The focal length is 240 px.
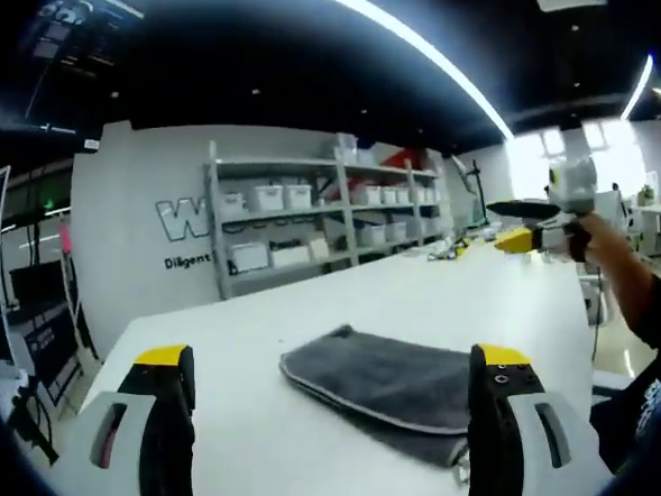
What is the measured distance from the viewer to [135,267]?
185.3 cm

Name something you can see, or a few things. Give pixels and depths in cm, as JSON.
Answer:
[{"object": "table", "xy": [246, 323], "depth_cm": 66.4}, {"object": "folded towel", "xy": [386, 385], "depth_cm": 26.4}]

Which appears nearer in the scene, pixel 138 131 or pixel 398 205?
pixel 138 131

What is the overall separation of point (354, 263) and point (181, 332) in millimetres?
2339

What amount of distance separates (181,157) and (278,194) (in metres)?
1.311

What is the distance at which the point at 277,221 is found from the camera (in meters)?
2.926

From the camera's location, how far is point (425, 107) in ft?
10.162

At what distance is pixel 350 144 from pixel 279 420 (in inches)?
124.51

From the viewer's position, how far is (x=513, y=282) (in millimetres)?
576

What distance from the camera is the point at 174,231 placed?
7.140ft

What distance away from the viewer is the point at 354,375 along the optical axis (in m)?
0.308

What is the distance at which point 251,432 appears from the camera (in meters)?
0.224

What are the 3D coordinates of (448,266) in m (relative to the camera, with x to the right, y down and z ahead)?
(0.530, 0.085, 0.983)

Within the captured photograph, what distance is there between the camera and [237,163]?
2046mm

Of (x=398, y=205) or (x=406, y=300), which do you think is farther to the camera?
(x=398, y=205)

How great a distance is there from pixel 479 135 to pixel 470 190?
3672mm

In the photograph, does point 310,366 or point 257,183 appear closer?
point 310,366

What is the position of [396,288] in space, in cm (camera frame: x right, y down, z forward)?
(23.3, 14.4, 81.3)
